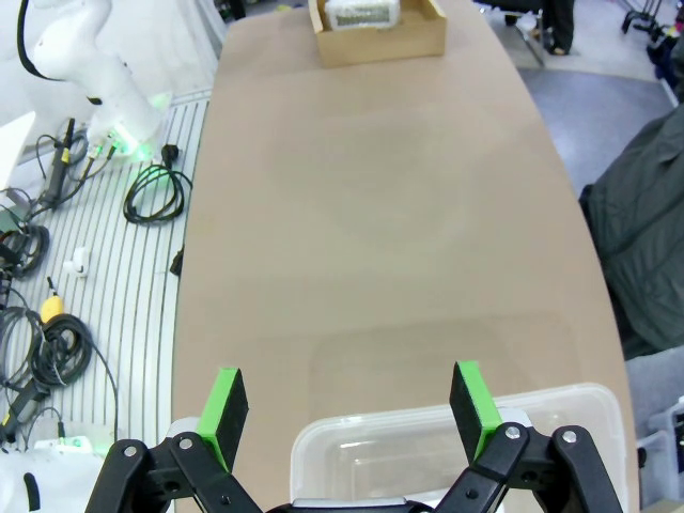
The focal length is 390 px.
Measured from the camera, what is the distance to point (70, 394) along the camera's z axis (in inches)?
23.58

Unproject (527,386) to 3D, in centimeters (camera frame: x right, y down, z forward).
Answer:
(22.4, 14.8, 42.2)

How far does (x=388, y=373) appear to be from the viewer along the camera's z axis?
1.472 feet

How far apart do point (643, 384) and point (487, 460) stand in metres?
1.651

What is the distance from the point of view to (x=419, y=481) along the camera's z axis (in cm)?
39.2

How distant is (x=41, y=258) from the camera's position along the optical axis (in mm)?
731

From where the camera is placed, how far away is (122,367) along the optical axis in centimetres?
62.1

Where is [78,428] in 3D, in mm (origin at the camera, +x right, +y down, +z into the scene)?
(-494, 307, 564)

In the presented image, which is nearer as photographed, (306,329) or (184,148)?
(306,329)

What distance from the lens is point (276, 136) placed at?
0.619 metres

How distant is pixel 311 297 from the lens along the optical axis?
497 mm

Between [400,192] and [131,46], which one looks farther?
[131,46]

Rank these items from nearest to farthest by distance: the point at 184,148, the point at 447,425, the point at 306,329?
the point at 447,425 < the point at 306,329 < the point at 184,148

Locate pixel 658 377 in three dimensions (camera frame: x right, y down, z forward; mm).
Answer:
(1292, 466, 1167)

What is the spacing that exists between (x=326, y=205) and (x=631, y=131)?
2.093 meters

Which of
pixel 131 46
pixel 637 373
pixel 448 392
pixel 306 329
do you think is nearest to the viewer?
pixel 448 392

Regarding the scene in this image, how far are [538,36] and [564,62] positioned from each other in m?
0.291

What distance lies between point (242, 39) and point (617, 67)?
8.178 ft

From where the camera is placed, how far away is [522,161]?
1.814ft

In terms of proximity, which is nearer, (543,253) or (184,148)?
(543,253)

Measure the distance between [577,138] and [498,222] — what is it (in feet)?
5.318

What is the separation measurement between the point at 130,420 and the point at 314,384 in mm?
386

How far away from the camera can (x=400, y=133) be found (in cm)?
59.6
